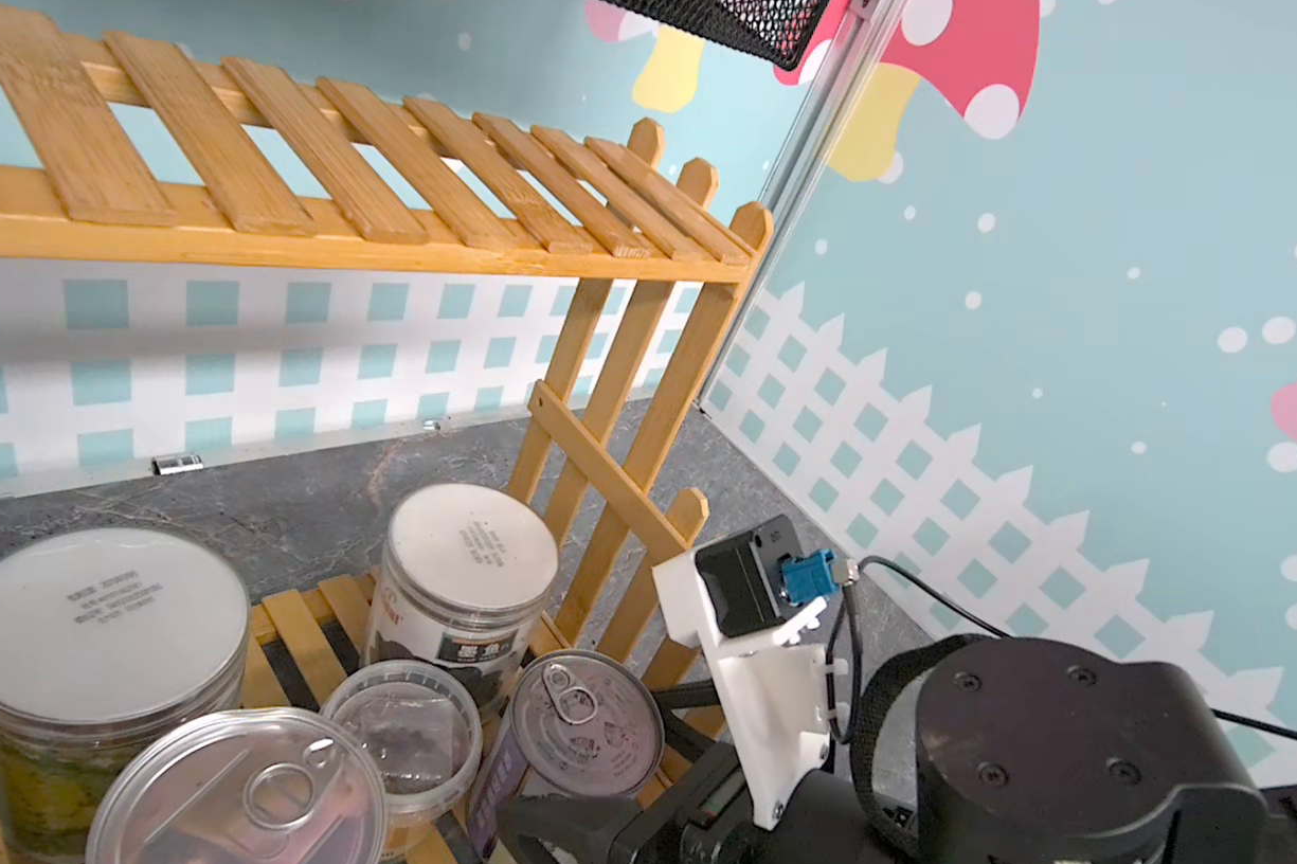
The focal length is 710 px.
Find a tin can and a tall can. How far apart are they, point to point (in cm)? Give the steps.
Tin can: pixel (583, 727), depth ≈ 32.5 cm
Tall can: pixel (470, 555), depth ≈ 34.6 cm
Difference in the image plane ≈ 9.3 cm
Depth difference = 34.6 - 32.5 = 2.1 cm
Straight-line distance = √(difference in the image plane² + depth difference²) = √(9.3² + 2.1²) = 9.5 cm
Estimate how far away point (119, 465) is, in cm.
47.5
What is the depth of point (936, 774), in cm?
17.1
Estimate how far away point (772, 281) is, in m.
0.818
